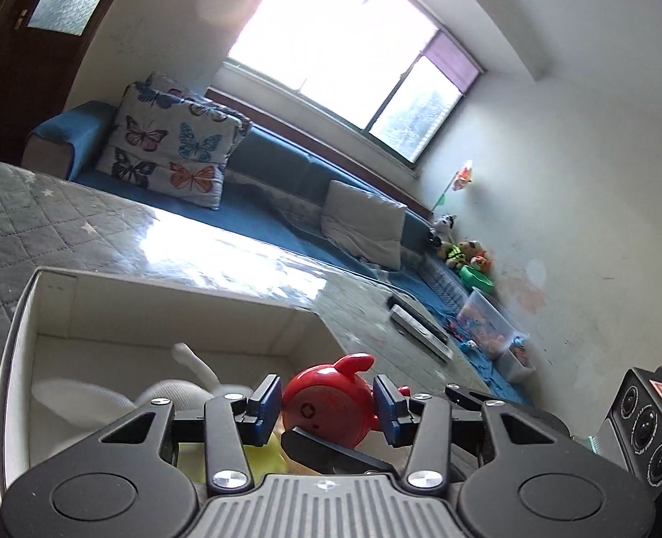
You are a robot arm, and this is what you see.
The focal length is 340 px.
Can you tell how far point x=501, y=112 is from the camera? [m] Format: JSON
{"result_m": 2.43}

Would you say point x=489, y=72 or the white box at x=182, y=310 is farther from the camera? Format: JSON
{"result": "point x=489, y=72"}

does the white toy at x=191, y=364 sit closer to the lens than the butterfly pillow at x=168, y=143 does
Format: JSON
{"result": true}

